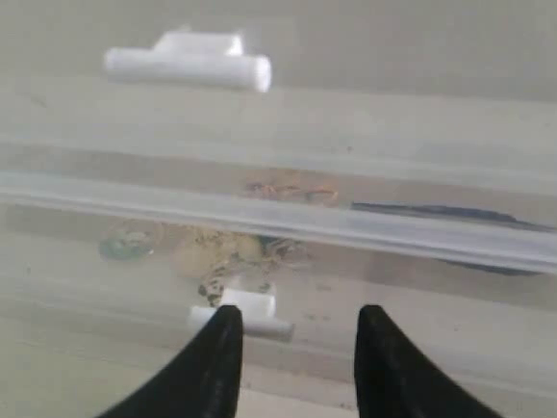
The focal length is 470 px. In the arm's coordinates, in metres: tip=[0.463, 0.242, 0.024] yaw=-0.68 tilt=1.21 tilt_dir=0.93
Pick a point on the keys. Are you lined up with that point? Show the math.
Keys: at (226, 254)
Spot straight below the gripper: (314, 410)
Error right in the picture ≈ -0.035 m
Error up in the picture ≈ 0.063 m
Picture right, in the arm's axes = (cos(yaw), sin(yaw)) = (cos(-0.68), sin(-0.68)) = (0.778, -0.629)
Picture up, in the arm's axes = (-sin(yaw), cos(yaw)) = (0.629, 0.778)
Move = error right × picture right + error up × picture up = -0.035 × (0.778, -0.629) + 0.063 × (0.629, 0.778) = (0.012, 0.071) m
Goal = tip + move = (0.463, 0.242) + (0.012, 0.071) = (0.475, 0.313) m
Distance to move = √(0.012² + 0.071²) = 0.072 m
Lined up (within 0.02 m)? 0.072 ≥ 0.02, so no
